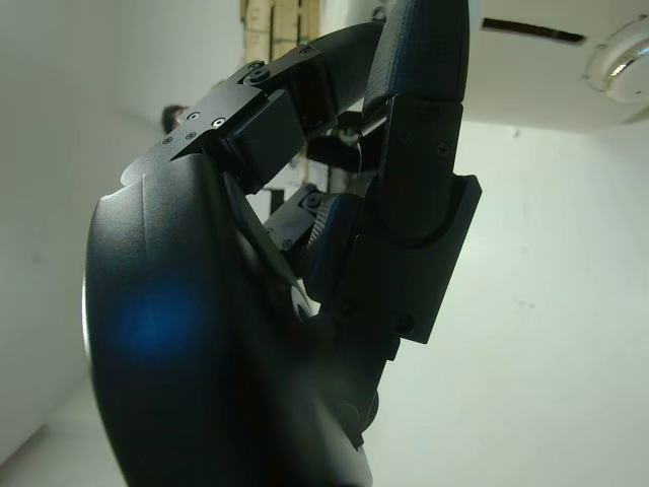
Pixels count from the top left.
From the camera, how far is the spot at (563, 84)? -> Approx. 14.7cm
